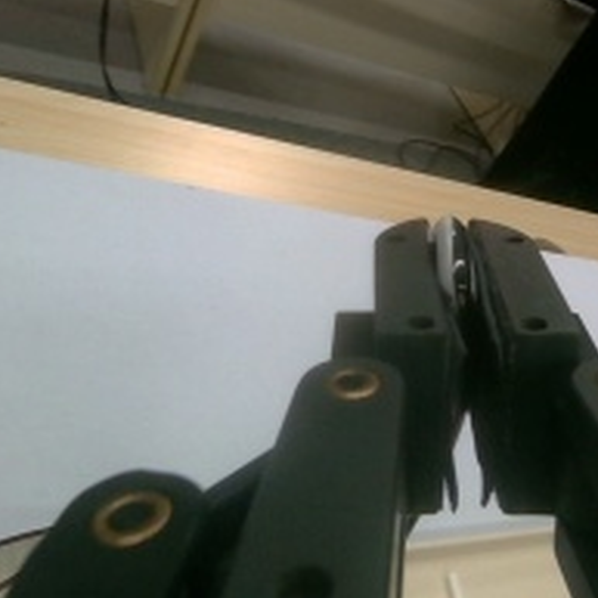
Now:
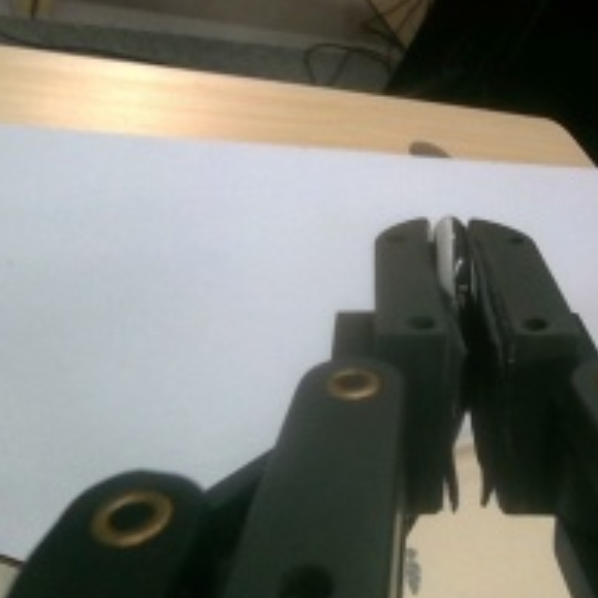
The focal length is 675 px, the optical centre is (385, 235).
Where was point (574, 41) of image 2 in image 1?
out of view
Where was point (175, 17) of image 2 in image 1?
[284, 105]
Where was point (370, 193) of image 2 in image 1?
hidden
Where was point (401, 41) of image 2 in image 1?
[490, 143]
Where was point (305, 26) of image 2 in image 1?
[401, 122]
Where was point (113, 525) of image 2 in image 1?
on the gripper
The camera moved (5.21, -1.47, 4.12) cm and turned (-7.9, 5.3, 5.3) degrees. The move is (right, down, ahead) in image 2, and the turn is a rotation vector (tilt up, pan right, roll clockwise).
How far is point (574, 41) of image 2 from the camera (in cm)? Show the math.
Match in image 1: out of view, so can't triangulate
Estimated depth: about 153.9 cm
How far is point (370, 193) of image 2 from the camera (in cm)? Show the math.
Match in image 1: hidden, so can't triangulate
Estimated depth: about 48.7 cm
